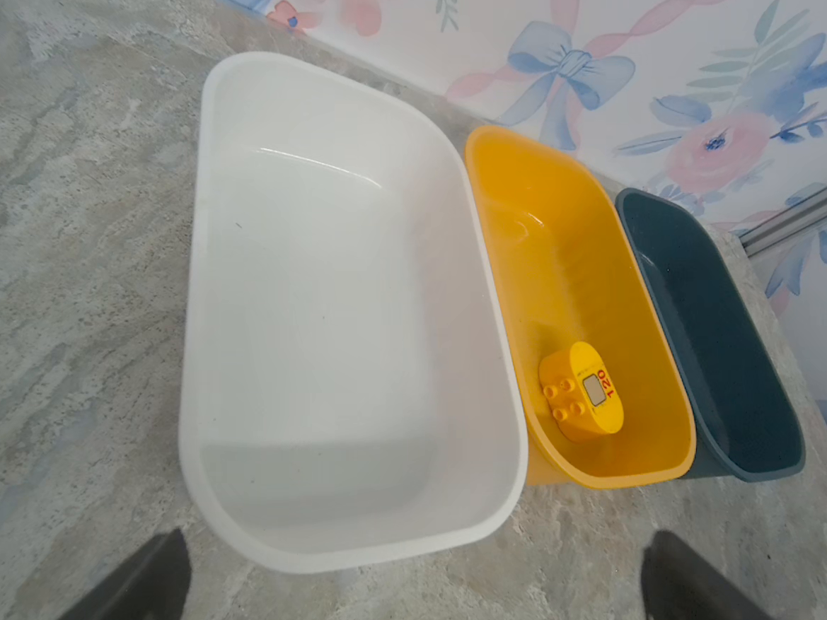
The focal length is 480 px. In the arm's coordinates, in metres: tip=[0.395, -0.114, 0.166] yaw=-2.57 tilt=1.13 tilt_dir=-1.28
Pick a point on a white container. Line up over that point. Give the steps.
White container: pixel (356, 443)
Where the gripper would land: (229, 596)
Error right in the image: about 0.053 m
Error up in the image: about 0.067 m
Image right, in the arm's axes = (cos(yaw), sin(yaw)) = (cos(-2.57), sin(-2.57)) = (-0.841, -0.541)
Image up, in the arm's axes = (-sin(yaw), cos(yaw)) = (0.541, -0.841)
Move = error right * image right + error up * image up = 0.053 * (-0.841, -0.541) + 0.067 * (0.541, -0.841) = (-0.008, -0.085) m
New position = tip + move = (0.395, -0.114) + (-0.008, -0.085) = (0.387, -0.199) m
Length of the move = sqrt((-0.008)^2 + (-0.085)^2) = 0.085 m
Lined up before moving (within 0.02 m)? 0.085 >= 0.02, so no
